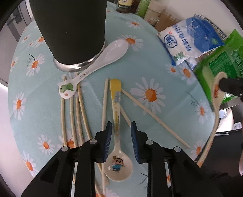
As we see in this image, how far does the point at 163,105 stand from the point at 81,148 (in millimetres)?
143

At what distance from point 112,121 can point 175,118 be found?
0.116 m

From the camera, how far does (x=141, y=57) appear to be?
172 mm

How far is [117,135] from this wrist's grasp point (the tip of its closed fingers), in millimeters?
15

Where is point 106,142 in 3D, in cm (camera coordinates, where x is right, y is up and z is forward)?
(-1.4, -3.9, 8.1)

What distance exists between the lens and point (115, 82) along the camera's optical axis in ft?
0.467

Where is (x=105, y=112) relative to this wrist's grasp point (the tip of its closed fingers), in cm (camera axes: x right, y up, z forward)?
(-2.4, 1.9, 0.4)

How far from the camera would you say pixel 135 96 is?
15.1 centimetres

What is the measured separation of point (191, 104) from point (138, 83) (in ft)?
0.437

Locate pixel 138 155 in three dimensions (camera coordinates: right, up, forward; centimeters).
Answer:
(1.3, -4.6, 6.8)

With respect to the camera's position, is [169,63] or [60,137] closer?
[60,137]

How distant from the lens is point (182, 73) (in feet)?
0.606

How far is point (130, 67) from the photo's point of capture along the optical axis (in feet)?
0.531

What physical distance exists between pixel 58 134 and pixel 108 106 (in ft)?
0.305

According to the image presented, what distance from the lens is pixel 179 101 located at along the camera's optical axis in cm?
16.3

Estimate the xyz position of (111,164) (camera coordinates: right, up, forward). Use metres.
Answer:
(-0.016, -0.092, 0.114)

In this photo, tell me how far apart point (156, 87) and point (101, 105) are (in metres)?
0.102

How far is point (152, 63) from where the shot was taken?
0.174m

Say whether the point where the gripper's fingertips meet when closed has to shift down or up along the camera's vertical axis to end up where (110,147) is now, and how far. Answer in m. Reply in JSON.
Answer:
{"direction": "down", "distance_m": 0.032}

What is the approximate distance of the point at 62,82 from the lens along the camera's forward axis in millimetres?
129

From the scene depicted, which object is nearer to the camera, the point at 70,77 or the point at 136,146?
the point at 136,146

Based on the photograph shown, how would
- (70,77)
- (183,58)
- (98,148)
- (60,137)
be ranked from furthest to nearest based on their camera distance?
(183,58) > (70,77) > (60,137) > (98,148)

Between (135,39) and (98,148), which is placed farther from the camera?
(135,39)

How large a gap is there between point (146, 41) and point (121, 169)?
266 millimetres

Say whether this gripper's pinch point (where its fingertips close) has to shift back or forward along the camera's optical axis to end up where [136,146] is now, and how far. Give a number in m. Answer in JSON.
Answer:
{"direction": "back", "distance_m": 0.050}

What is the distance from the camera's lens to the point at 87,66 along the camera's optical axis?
0.148 metres

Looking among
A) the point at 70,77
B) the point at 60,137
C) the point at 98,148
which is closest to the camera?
the point at 98,148
